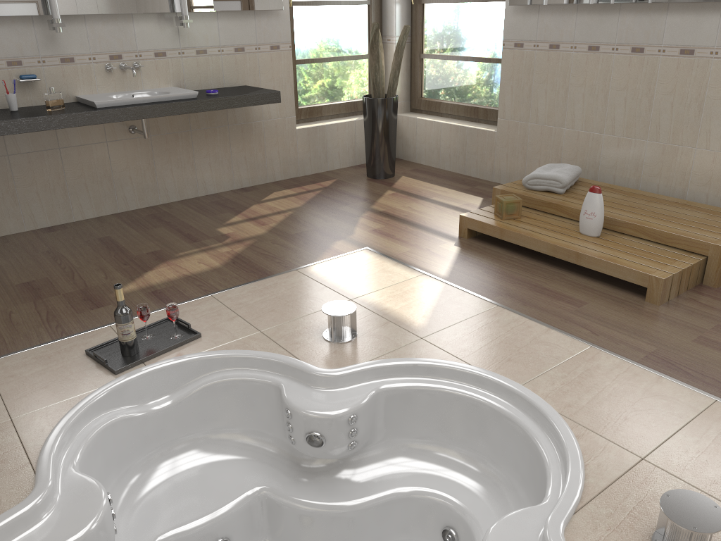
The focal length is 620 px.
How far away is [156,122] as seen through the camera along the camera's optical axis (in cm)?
440

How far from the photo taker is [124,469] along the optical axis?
2379 mm

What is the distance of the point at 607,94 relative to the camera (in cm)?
405

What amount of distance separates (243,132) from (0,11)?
5.77 feet

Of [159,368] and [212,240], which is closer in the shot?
[159,368]

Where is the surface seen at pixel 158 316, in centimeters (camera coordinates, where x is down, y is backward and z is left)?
(21, -291, 94)

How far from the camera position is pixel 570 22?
13.5 feet

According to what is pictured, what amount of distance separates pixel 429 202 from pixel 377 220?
0.54 m

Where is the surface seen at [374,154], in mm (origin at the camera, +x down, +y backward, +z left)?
(-941, -5072, -112)

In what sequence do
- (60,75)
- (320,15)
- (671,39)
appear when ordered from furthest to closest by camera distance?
(320,15), (60,75), (671,39)

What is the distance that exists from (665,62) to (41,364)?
370 cm

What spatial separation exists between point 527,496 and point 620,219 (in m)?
1.80

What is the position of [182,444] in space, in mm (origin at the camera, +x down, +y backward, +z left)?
(713, -2554, 727)

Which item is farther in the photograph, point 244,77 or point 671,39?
point 244,77

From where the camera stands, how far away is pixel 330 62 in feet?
17.6

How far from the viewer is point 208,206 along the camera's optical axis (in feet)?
14.8

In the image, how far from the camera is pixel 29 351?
263 cm

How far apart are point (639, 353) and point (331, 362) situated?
124cm

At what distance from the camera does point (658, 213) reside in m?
3.48

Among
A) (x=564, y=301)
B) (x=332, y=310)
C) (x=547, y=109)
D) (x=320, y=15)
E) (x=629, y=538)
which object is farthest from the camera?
(x=320, y=15)

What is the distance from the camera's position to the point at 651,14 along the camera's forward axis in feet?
12.2

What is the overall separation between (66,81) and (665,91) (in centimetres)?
371
